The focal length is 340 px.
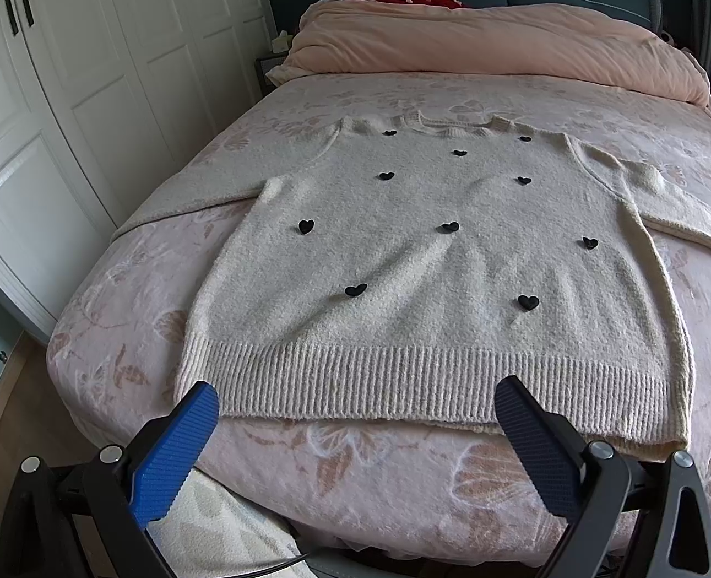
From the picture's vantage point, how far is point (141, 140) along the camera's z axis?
100.5 centimetres

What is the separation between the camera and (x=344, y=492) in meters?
0.210

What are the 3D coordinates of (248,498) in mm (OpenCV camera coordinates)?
(-83, 163, 219)

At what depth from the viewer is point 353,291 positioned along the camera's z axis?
29.5cm

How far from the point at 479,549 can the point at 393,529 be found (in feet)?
0.209

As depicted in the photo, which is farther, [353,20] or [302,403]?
[353,20]

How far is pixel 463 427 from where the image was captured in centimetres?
21.9

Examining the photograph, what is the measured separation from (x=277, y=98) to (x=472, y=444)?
0.908m

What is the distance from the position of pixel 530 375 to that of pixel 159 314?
0.363m

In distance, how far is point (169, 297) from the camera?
346mm

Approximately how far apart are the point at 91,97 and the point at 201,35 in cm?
71.2

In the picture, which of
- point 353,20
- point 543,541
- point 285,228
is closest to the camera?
point 543,541

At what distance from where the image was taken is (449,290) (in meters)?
0.290

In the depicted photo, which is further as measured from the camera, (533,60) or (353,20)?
(353,20)

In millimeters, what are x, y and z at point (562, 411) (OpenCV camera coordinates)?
(148, 88, 198)

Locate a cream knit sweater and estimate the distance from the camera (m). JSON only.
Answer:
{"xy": [438, 265], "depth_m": 0.314}

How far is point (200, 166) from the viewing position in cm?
56.5

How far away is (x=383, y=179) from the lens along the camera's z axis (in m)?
0.429
